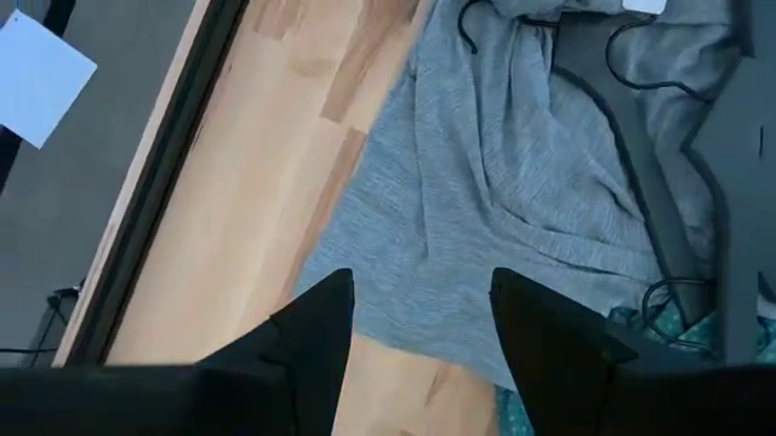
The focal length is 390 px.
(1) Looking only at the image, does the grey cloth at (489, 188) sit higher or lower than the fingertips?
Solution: Higher
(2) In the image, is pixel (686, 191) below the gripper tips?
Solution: No
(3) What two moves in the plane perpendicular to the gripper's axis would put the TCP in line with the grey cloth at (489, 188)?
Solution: Right 6 centimetres; down 2 centimetres
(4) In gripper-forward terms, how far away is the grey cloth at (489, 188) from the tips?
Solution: 19 centimetres
